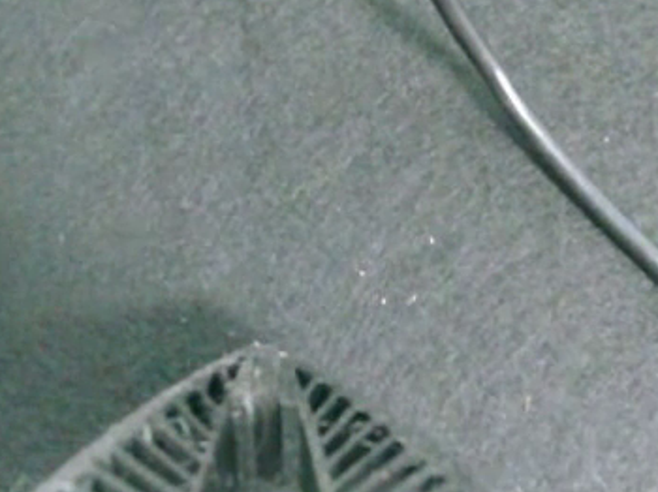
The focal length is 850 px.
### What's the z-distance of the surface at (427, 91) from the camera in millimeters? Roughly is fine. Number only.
151

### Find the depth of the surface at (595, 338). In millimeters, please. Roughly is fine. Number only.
145

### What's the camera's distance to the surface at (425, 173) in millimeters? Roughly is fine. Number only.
149

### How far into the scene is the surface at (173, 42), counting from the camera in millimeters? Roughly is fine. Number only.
154

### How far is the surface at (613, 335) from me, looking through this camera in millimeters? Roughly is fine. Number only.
145

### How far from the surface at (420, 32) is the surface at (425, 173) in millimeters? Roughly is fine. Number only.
26

